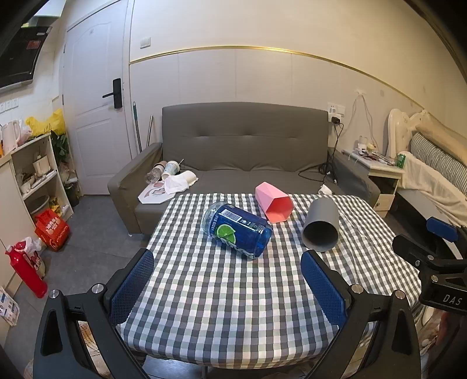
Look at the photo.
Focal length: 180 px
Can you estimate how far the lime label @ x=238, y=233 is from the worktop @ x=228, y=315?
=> approximately 0.126 m
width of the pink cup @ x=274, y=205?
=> approximately 0.063 m
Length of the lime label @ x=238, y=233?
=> approximately 0.098 m
